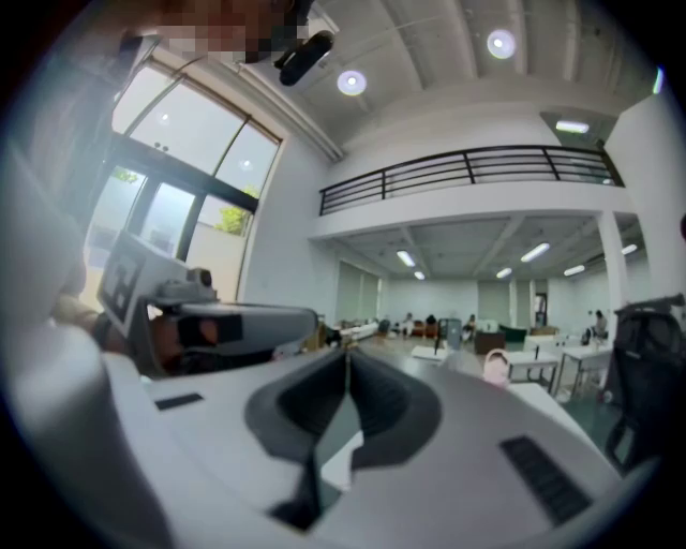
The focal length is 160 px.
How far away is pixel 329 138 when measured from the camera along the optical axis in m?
3.542

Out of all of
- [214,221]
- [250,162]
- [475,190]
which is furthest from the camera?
[250,162]

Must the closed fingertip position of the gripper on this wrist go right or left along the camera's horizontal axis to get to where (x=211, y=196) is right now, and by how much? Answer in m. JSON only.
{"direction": "left", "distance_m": 2.326}

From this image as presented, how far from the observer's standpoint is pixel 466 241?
3231 mm

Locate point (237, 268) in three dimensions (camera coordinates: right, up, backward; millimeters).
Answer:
(-1997, 46, -2590)

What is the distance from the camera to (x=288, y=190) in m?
3.141

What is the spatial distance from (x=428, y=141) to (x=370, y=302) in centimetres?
573.6

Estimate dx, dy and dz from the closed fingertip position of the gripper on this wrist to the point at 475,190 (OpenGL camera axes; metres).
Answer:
(1.863, 1.231, -1.737)

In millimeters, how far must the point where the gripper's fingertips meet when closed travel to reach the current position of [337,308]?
4816

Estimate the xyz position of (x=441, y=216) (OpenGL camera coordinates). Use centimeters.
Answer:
(136.6, 80.8, -211.0)

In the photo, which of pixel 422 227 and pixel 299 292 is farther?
pixel 299 292

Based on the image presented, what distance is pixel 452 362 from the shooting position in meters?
1.002

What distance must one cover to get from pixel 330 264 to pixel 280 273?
1539 millimetres

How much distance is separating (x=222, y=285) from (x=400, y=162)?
414.5 cm

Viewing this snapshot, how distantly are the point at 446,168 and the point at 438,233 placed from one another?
1.294m

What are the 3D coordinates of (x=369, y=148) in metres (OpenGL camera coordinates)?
(0.540, 3.100, -3.489)

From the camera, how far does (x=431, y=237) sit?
3.345 metres

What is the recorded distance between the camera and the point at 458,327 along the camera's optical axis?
12.294 ft

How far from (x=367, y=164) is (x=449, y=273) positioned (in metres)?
5.393

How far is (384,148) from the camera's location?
10.589ft

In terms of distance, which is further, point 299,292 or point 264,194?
point 299,292

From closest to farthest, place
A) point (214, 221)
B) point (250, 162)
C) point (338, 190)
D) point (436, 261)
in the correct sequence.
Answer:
point (214, 221) < point (250, 162) < point (338, 190) < point (436, 261)

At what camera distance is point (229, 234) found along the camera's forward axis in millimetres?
2477

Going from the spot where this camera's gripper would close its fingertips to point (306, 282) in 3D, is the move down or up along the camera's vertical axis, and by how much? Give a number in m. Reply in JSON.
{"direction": "down", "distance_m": 0.203}

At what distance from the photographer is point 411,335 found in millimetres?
6497

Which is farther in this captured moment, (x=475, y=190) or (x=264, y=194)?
(x=264, y=194)

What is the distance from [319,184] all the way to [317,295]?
9.379 feet
